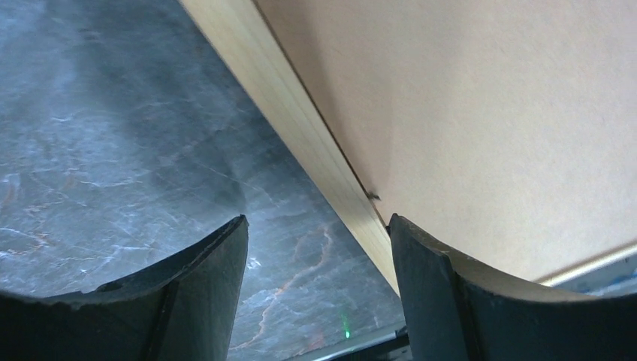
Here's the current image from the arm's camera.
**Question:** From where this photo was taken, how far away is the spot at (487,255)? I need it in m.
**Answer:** The camera is 0.226 m from the spot at (487,255).

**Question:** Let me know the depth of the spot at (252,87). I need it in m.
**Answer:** About 0.102 m.

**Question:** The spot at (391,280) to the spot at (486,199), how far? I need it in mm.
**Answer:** It comes to 75 mm.

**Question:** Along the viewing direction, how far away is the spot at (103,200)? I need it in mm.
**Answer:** The spot at (103,200) sits about 135 mm away.

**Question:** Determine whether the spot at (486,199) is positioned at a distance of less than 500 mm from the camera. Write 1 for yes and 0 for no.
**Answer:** 1

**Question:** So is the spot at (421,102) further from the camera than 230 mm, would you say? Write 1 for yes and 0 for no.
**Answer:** 0

